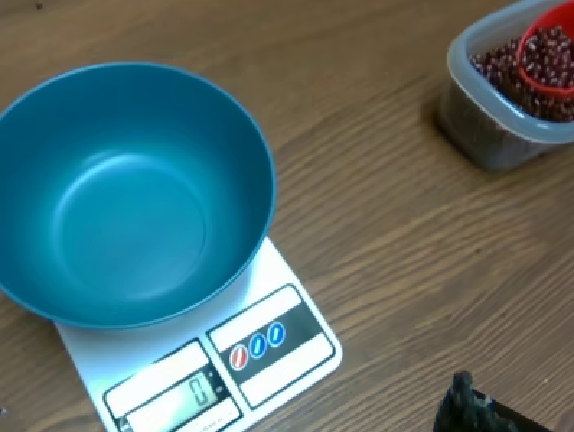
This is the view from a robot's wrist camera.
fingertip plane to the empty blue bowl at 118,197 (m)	0.227
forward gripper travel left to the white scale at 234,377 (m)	0.154
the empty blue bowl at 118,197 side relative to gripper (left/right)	left
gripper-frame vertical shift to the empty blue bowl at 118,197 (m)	0.041 down
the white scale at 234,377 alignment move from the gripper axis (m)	0.009 right, 0.133 down
